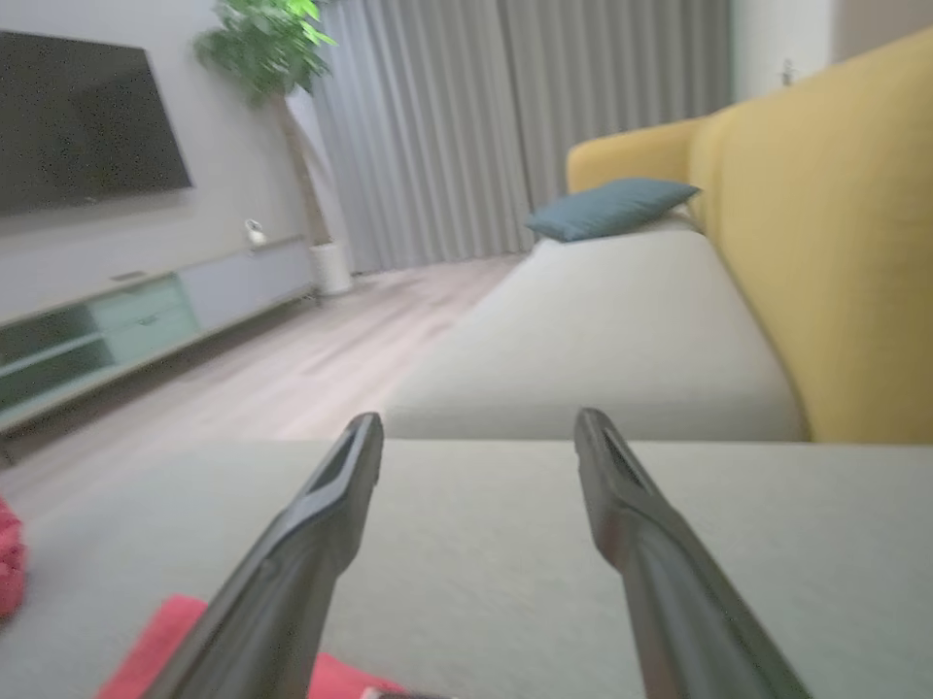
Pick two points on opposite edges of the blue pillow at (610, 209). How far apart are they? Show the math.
Physical size ≈ 51.5 cm
Endpoints: (539, 233), (687, 184)
Size in the image = √((687 − 539)² + (233 − 184)²) = 156 px
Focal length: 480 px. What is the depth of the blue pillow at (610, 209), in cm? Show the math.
Distance = focal length × physical size ÷ size in the image = 480 × 51.5 ÷ 156 = 158.5 cm
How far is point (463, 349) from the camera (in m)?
0.80
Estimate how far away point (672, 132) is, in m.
2.44
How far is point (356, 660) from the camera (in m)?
0.27
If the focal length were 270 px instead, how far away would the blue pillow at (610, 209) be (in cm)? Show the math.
Distance = focal length × physical size ÷ size in the image = 270 × 51.5 ÷ 156 = 89.1 cm
